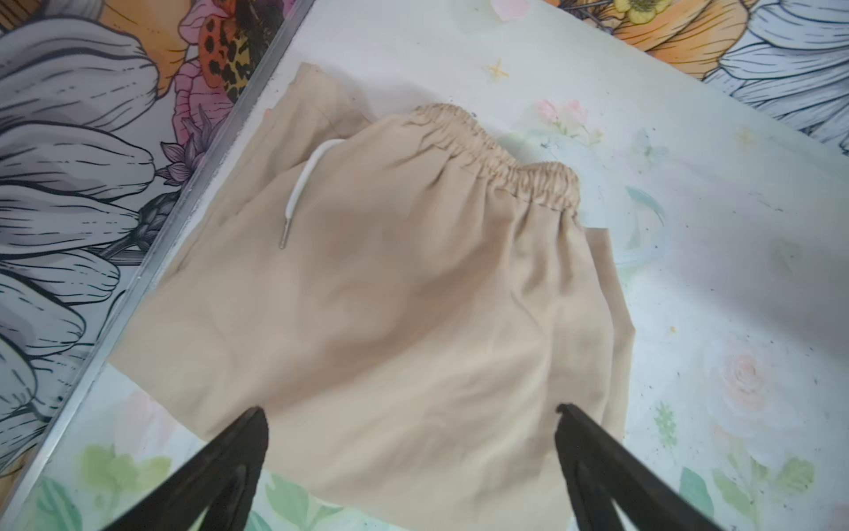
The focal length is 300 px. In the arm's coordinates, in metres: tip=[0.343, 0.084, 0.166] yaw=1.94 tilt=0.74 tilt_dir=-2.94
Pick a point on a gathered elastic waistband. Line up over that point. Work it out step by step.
Gathered elastic waistband: at (544, 183)
Going straight down, the gripper lands at: (391, 391)
Offset right in the picture: about 0.114 m
Offset up in the picture: about 0.132 m
Picture right, in the arm's axes = (cos(yaw), sin(yaw)) = (cos(1.94), sin(1.94)) = (-0.361, 0.933)
Picture up, in the arm's axes = (-sin(yaw), cos(yaw)) = (-0.933, -0.361)
Move = offset right * picture right + offset up * picture up = 0.114 * (-0.361, 0.933) + 0.132 * (-0.933, -0.361) = (-0.164, 0.059) m
Target = tip + move = (0.343, 0.084) + (-0.164, 0.059) = (0.179, 0.143) m
Length of the move = sqrt((-0.164)^2 + 0.059^2) = 0.174 m
Already lined up (within 0.02 m)? 0.174 >= 0.02, so no
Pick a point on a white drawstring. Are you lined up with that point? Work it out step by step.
White drawstring: at (328, 144)
Going straight down, the gripper lands at: (391, 391)
Offset right in the picture: about -0.044 m
Offset up in the picture: about 0.149 m
Picture right, in the arm's axes = (cos(yaw), sin(yaw)) = (cos(1.94), sin(1.94)) = (-0.361, 0.933)
Picture up, in the arm's axes = (-sin(yaw), cos(yaw)) = (-0.933, -0.361)
Move = offset right * picture right + offset up * picture up = -0.044 * (-0.361, 0.933) + 0.149 * (-0.933, -0.361) = (-0.123, -0.095) m
Target = tip + move = (0.343, 0.084) + (-0.123, -0.095) = (0.220, -0.011) m
Length of the move = sqrt((-0.123)^2 + (-0.095)^2) = 0.155 m
Lined up (within 0.02 m)? 0.155 >= 0.02, so no
